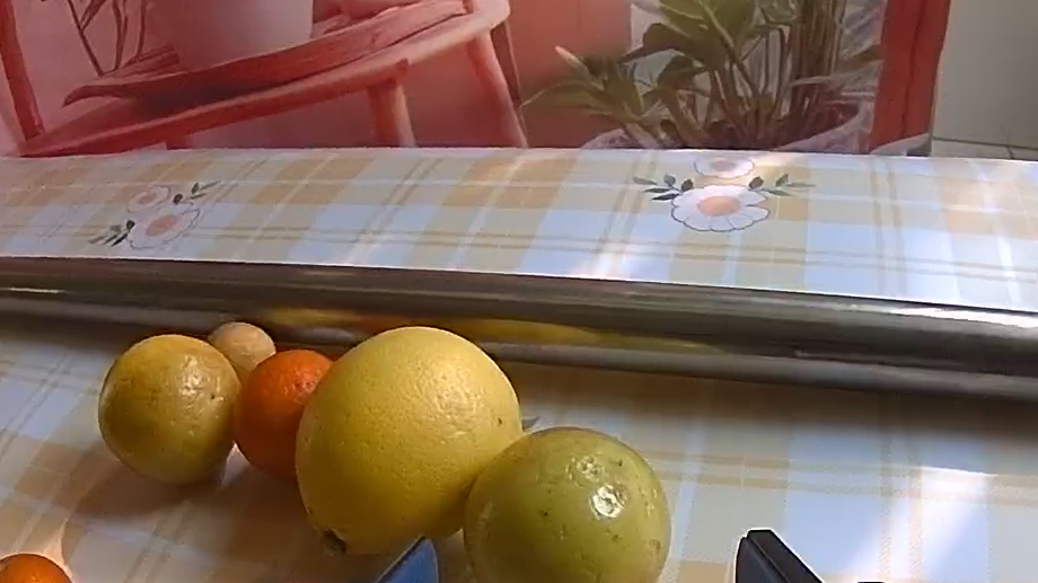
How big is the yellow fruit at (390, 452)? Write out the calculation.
Real span ≈ 5.8 cm
Endpoints: (336, 534), (465, 340)
Span in the image = √((465 − 336)² + (534 − 340)²) = 233 px
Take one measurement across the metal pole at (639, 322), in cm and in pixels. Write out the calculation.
Real span ≈ 2.6 cm
Endpoints: (636, 371), (643, 282)
Span in the image = √((643 − 636)² + (371 − 282)²) = 89 px
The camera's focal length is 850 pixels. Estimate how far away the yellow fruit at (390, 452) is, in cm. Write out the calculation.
Distance from the camera = focal length × real span ÷ span in the image = 850 × 5.8 ÷ 233 = 21.2 cm
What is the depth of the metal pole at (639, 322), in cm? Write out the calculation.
Distance from the camera = focal length × real span ÷ span in the image = 850 × 2.6 ÷ 89 = 24.8 cm
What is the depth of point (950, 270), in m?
0.29
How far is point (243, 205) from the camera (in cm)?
38.2
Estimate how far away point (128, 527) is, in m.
0.24
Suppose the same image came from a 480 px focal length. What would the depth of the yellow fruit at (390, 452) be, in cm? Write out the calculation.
Distance from the camera = focal length × real span ÷ span in the image = 480 × 5.8 ÷ 233 = 11.9 cm
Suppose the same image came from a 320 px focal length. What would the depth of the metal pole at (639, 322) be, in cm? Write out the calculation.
Distance from the camera = focal length × real span ÷ span in the image = 320 × 2.6 ÷ 89 = 9.3 cm
